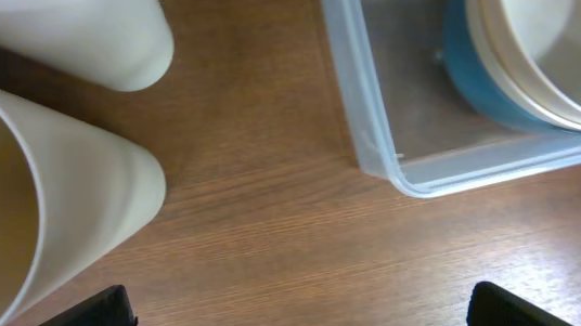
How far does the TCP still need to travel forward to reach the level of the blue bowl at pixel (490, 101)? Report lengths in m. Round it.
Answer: 0.16 m.
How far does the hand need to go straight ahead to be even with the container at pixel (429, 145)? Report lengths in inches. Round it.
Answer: 8 in more.
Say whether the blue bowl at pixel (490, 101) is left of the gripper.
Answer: no
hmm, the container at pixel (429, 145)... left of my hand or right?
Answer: Hmm, right.
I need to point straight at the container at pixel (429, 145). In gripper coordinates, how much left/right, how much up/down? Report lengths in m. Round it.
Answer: Go 0.10 m to the right and 0.03 m down.
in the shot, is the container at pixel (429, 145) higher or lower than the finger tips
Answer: The container at pixel (429, 145) is higher in the shot.
